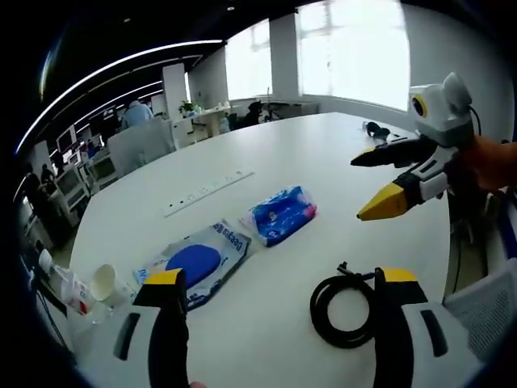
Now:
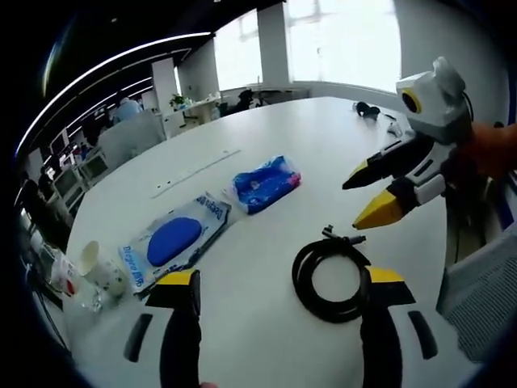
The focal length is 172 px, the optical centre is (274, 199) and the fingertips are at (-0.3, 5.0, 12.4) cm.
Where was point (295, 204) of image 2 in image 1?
[311, 238]
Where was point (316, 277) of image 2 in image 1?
[331, 309]
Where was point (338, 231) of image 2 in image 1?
[352, 267]
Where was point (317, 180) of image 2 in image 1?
[332, 211]
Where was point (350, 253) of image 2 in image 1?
[361, 287]
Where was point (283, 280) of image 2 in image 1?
[301, 312]
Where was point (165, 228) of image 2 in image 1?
[181, 254]
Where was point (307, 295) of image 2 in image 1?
[323, 326]
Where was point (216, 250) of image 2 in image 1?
[236, 281]
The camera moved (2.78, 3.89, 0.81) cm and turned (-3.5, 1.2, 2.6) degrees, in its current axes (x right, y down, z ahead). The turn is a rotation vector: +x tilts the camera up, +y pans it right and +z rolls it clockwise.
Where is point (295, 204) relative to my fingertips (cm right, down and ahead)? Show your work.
Match in image 1: (311, 238)
Lens distortion: too large to triangulate
Estimated depth ≈ 29.8 cm
Right of the camera = (x - centre x) · depth / focal length = (295 - 274) · 29.8 / 172 = 3.6 cm
Down from the camera = (y - centre y) · depth / focal length = (204 - 199) · 29.8 / 172 = 0.9 cm
Offset = (right, down, depth) - fingertips = (3.6, 0.9, 29.8) - (-0.3, 5.0, 12.4) = (3.9, -4.1, 17.4) cm
Between the fingers? no
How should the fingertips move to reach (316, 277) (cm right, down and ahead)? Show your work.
Match in image 1: (331, 309)
Lens distortion: too large to triangulate
Estimated depth ≈ 19.2 cm
Right of the camera ≈ 5.1 cm
Down from the camera ≈ 9.7 cm
Offset = (right, down, depth) - fingertips = (5.1, 9.7, 19.2) - (-0.3, 5.0, 12.4) = (5.4, 4.7, 6.8) cm
Between the fingers? no
